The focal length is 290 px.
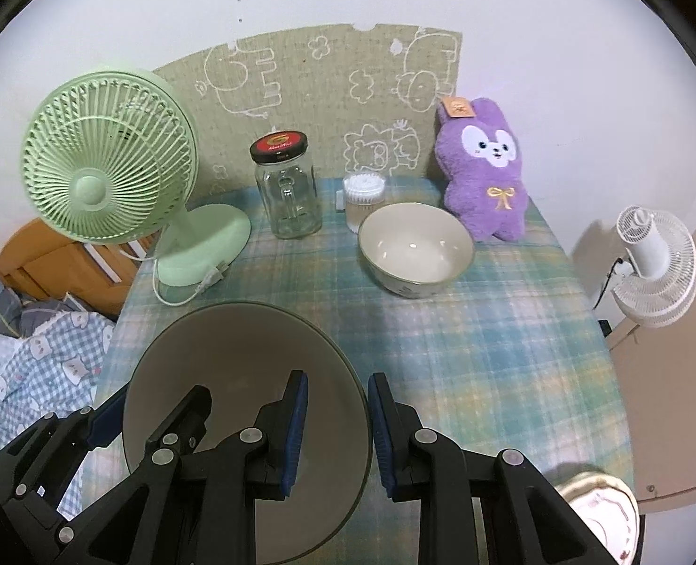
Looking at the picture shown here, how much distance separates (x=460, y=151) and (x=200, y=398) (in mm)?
397

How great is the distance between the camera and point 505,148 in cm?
33.5

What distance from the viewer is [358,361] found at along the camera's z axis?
0.291m

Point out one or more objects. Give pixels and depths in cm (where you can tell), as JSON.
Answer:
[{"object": "smaller cream bowl", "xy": [415, 256], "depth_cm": 34.7}, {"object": "white fan", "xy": [653, 267]}]

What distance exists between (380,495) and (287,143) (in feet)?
1.258

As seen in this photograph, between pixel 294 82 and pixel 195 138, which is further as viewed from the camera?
pixel 294 82

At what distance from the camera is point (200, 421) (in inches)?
4.19

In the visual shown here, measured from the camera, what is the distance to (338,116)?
1.290 ft

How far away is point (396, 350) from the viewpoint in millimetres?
296

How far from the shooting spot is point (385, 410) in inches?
3.56

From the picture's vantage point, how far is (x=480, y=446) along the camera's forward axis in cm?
22.4

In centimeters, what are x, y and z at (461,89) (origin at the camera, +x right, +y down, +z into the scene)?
(17.5, -30.0, 34.7)

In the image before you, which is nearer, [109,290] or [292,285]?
[292,285]

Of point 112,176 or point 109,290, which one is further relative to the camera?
point 109,290

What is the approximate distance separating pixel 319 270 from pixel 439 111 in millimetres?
297

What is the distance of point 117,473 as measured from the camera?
7.87 inches

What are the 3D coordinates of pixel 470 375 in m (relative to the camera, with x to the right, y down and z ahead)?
(0.128, 0.094, 0.272)

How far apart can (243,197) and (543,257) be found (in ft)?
1.660
